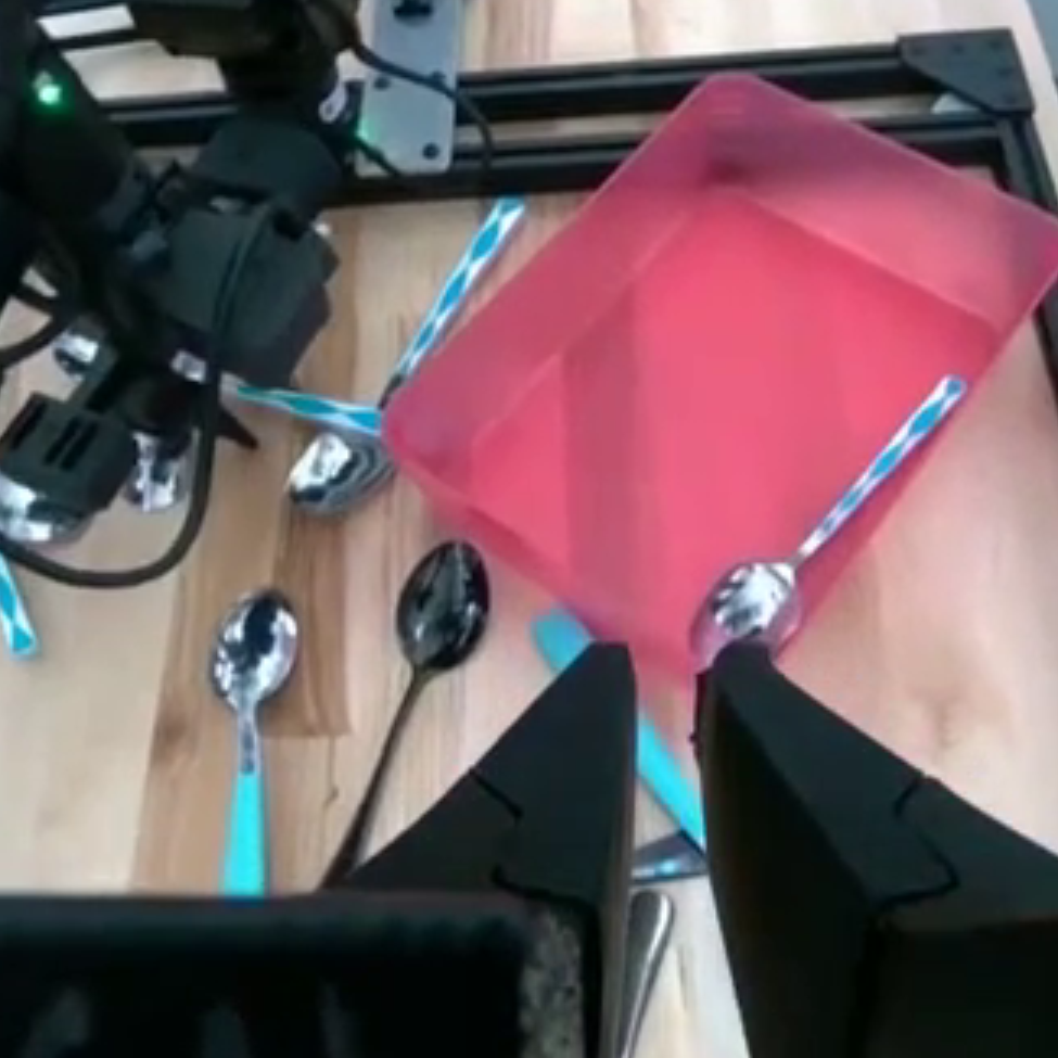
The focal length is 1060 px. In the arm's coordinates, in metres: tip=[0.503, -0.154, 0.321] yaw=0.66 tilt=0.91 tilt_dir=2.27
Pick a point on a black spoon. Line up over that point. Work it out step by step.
Black spoon: pixel (444, 600)
Where the gripper would land: (636, 1025)
Gap right in the picture ≈ -0.075 m
Gap up in the picture ≈ 0.158 m
Picture right, in the arm's axes = (cos(yaw), sin(yaw)) = (cos(0.66), sin(0.66)) = (0.790, 0.613)
Picture up, in the arm's axes = (-sin(yaw), cos(yaw)) = (-0.613, 0.790)
Move = gap right × picture right + gap up × picture up = -0.075 × (0.790, 0.613) + 0.158 × (-0.613, 0.790) = (-0.156, 0.079) m
Goal = tip + move = (0.503, -0.154) + (-0.156, 0.079) = (0.347, -0.075) m
Distance to move = √((-0.156)² + 0.079²) = 0.175 m
Lined up to begin with (within 0.02 m)? 0.175 ≥ 0.02, so no
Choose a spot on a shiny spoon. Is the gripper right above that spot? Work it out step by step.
Shiny spoon: pixel (258, 633)
Where the gripper would land: (636, 1025)
Gap right in the picture ≈ -0.155 m
Gap up in the picture ≈ 0.149 m
Picture right, in the arm's axes = (cos(yaw), sin(yaw)) = (cos(0.66), sin(0.66)) = (0.790, 0.613)
Picture up, in the arm's axes = (-sin(yaw), cos(yaw)) = (-0.613, 0.790)
Move = gap right × picture right + gap up × picture up = -0.155 × (0.790, 0.613) + 0.149 × (-0.613, 0.790) = (-0.214, 0.023) m
Goal = tip + move = (0.503, -0.154) + (-0.214, 0.023) = (0.289, -0.131) m
Distance to move = √((-0.214)² + 0.023²) = 0.215 m
Lined up (within 0.02 m)? 0.215 ≥ 0.02, so no
